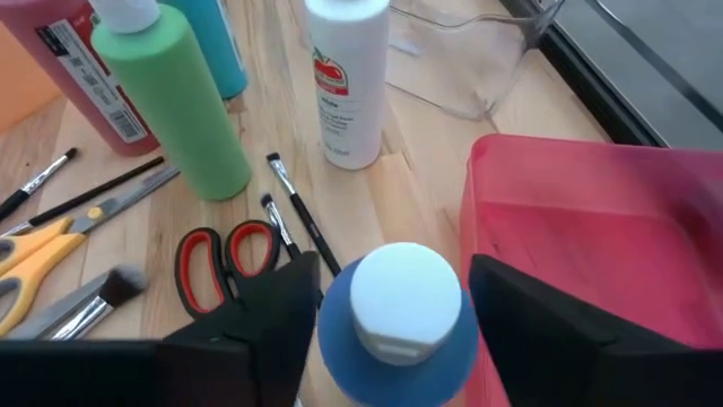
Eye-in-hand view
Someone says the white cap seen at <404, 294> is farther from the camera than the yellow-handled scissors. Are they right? no
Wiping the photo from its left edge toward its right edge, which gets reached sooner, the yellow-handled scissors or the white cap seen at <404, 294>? the yellow-handled scissors
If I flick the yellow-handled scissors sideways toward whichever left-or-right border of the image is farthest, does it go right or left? right
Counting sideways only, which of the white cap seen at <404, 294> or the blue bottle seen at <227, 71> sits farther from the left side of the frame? the white cap
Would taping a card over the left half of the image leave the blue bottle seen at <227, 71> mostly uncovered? no
